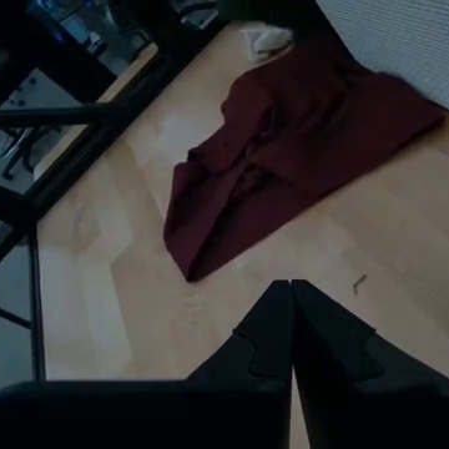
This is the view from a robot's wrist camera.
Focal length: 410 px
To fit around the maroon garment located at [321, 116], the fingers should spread 23.1 cm.
